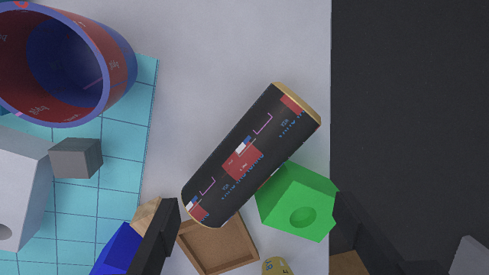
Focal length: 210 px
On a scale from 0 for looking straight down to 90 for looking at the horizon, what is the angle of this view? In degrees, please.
25

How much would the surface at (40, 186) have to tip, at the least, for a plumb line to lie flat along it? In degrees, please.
0

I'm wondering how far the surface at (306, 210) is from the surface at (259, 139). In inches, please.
4.0

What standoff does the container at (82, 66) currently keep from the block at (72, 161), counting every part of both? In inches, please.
1.4

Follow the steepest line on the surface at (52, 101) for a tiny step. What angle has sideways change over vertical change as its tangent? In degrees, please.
2

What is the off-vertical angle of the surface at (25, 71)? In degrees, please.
3

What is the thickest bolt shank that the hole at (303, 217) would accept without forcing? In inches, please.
1.1

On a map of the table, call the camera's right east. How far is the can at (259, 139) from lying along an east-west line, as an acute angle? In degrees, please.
50

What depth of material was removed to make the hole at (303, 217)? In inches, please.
0.4

